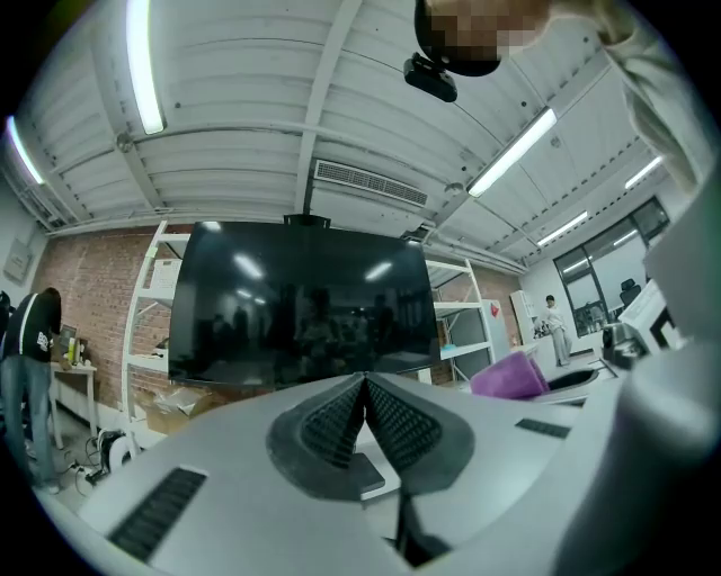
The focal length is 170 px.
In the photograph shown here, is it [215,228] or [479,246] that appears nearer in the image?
[215,228]

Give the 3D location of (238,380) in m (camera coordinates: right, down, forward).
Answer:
(-0.445, 0.330, 0.492)

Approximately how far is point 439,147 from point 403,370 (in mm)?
1975

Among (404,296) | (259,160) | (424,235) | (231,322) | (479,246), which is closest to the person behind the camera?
(231,322)

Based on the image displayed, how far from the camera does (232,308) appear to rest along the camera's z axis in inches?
21.53

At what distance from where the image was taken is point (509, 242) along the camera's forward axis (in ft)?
8.76

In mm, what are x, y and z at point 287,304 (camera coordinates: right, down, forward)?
(-284, 57, 625)

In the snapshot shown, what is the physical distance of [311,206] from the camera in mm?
1585

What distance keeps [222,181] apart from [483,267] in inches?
175.39

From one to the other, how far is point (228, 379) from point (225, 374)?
0.02 metres

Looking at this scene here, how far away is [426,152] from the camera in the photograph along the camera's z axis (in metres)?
1.38

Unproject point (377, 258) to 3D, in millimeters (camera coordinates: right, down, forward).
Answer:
(80, -155, 821)

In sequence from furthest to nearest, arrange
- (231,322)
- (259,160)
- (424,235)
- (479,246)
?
(479,246) → (424,235) → (259,160) → (231,322)

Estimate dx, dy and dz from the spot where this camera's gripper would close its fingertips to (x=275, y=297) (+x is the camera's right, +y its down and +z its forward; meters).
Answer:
(-0.340, -0.023, 0.505)

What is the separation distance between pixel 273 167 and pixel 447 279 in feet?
7.65

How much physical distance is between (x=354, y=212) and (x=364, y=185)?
0.32 m

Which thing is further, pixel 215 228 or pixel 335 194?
pixel 335 194

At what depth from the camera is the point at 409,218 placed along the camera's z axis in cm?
188.4

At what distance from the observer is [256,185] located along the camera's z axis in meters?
1.54

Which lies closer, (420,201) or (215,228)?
(215,228)

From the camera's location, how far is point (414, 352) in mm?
746

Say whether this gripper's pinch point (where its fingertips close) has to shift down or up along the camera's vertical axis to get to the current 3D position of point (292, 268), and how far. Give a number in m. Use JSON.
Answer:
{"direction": "up", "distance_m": 0.141}

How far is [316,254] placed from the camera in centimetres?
71.9

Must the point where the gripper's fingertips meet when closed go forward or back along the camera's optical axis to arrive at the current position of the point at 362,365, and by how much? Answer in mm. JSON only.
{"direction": "forward", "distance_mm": 550}

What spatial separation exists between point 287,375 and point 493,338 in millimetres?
2024

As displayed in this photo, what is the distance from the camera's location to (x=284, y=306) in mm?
618

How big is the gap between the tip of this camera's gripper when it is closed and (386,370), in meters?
0.65
